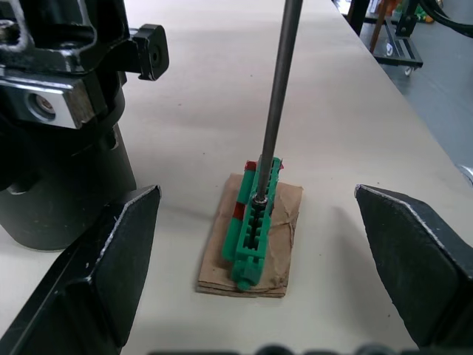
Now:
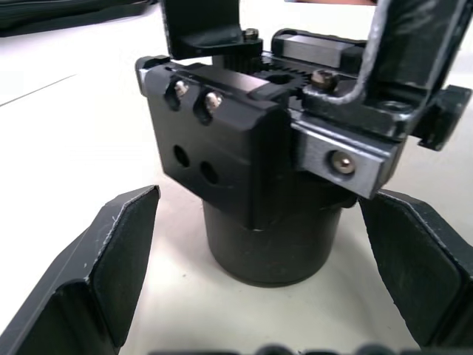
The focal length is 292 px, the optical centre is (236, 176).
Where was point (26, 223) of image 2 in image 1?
out of view
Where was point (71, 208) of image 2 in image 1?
out of view
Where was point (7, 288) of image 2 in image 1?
out of view
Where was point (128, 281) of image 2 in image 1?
on the gripper
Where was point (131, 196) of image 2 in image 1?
on the gripper
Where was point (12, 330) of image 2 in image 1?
on the gripper
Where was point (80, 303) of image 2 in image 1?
on the gripper
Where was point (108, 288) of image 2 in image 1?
on the gripper
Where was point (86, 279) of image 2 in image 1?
on the gripper
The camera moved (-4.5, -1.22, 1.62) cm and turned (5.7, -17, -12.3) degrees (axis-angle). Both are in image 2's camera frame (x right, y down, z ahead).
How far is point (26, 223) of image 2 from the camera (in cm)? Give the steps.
Same point in image 1: out of view, so can't triangulate
Estimated depth ≈ 12.5 cm
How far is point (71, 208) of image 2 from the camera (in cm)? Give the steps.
Same point in image 1: out of view, so can't triangulate
Estimated depth ≈ 13.1 cm
